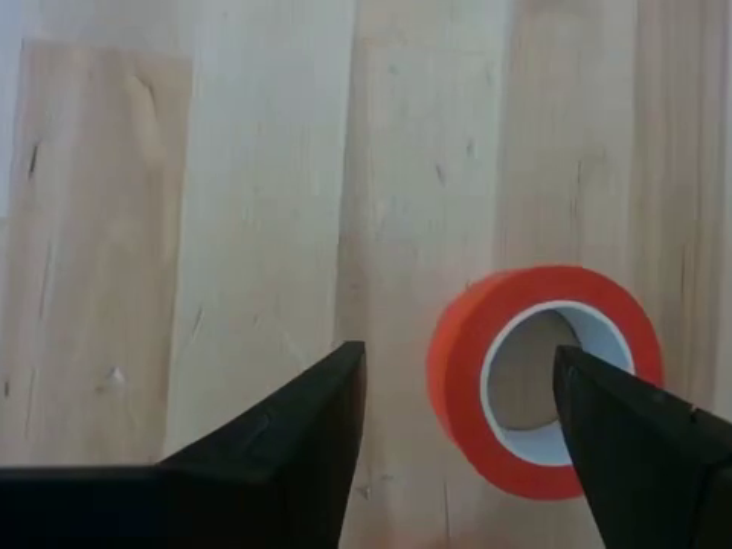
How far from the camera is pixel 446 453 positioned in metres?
0.17

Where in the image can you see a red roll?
(548, 380)

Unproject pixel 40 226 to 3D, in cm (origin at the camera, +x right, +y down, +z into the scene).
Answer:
(-9.6, -1.4, 15.6)

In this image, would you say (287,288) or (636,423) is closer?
(636,423)

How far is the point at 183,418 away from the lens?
16.1cm

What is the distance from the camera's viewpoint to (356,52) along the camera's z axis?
16.5cm

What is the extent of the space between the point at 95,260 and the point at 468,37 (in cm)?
14.1

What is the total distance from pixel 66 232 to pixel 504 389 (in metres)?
0.15

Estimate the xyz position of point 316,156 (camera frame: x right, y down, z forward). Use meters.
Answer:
(-0.016, -0.039, 0.164)

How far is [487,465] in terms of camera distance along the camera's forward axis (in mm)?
138

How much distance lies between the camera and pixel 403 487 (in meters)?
0.17

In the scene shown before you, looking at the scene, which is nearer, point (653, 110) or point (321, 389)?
point (321, 389)

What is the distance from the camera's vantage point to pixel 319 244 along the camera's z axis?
0.540 ft

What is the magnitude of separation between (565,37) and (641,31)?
32 mm

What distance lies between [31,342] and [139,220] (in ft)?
0.16

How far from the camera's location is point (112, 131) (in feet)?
0.52

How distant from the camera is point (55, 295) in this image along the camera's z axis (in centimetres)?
15.7

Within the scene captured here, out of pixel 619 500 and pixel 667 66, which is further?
pixel 667 66
